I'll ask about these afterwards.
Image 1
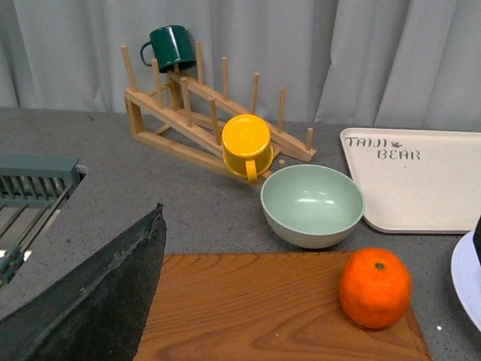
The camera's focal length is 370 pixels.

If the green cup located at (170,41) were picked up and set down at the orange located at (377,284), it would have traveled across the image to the right.
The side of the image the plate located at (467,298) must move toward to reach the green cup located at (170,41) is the left.
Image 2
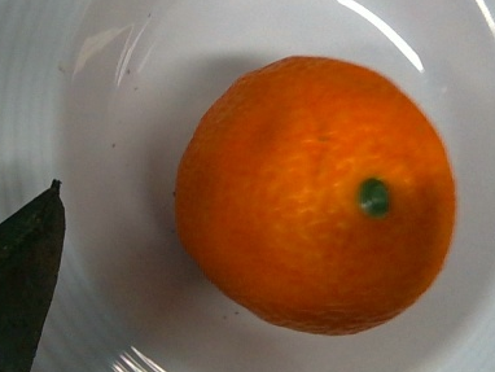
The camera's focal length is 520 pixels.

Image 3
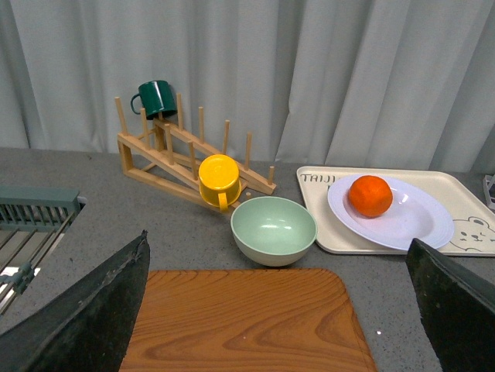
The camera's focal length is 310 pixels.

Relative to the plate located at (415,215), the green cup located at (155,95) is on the left in the image.
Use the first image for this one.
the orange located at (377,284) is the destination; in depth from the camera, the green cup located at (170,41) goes closer
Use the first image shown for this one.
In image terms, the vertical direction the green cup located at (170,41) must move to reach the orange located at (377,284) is down.
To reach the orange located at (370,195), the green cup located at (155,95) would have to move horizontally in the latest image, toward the right.
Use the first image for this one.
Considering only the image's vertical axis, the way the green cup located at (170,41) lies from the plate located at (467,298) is up.
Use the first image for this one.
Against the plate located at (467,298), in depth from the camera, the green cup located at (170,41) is farther.
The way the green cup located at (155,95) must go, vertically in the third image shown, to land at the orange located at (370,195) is down.
